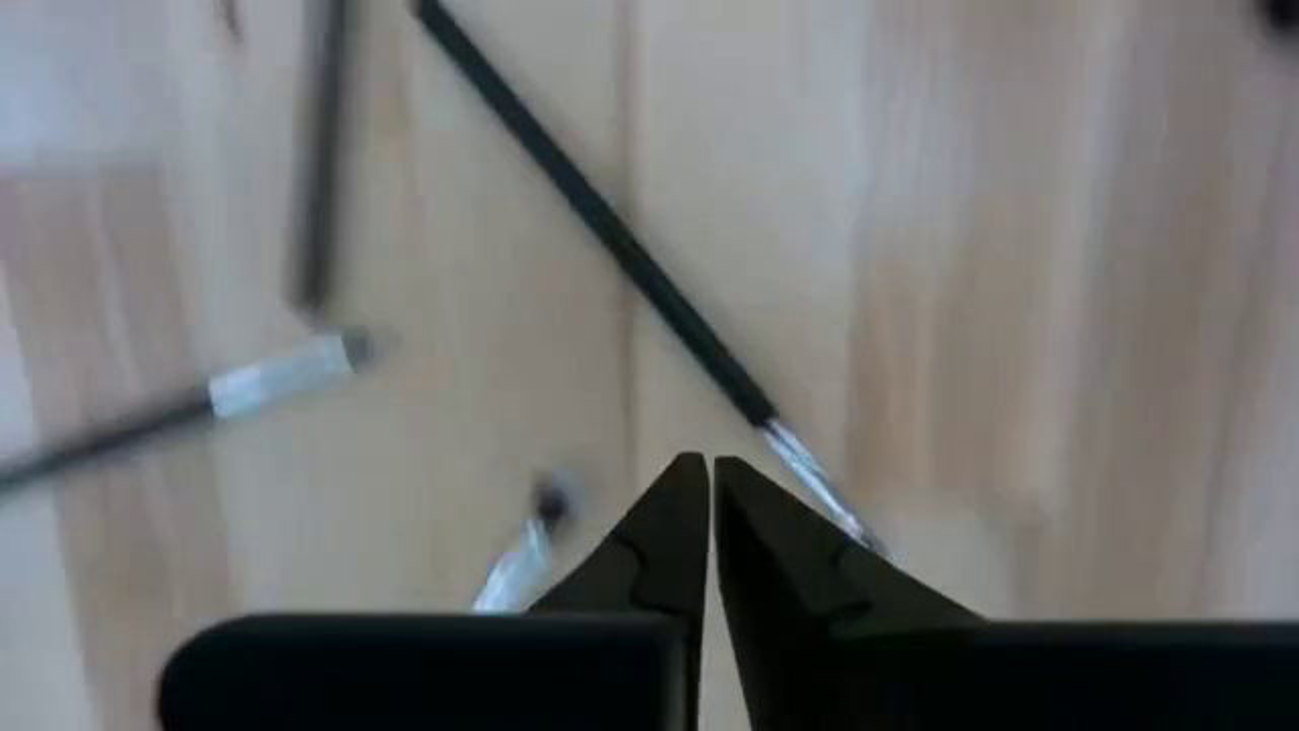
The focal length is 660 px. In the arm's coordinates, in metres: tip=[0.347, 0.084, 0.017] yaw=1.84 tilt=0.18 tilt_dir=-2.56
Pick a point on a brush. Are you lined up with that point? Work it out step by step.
Brush: at (607, 232)
Where the gripper would land: (709, 437)
Gap right in the image ≈ -0.021 m
Gap up in the image ≈ 0.041 m
Image right, in the arm's axes = (cos(yaw), sin(yaw)) = (cos(1.84), sin(1.84)) = (-0.266, 0.964)
Image up, in the arm's axes = (-sin(yaw), cos(yaw)) = (-0.964, -0.266)
Move = gap right · image right + gap up · image up = -0.021 · (-0.266, 0.964) + 0.041 · (-0.964, -0.266) = (-0.034, -0.031) m
New position = tip + move = (0.347, 0.084) + (-0.034, -0.031) = (0.313, 0.053) m
Distance to move = √((-0.034)² + (-0.031)²) = 0.046 m
Lined up (within 0.02 m)? 0.046 ≥ 0.02, so no
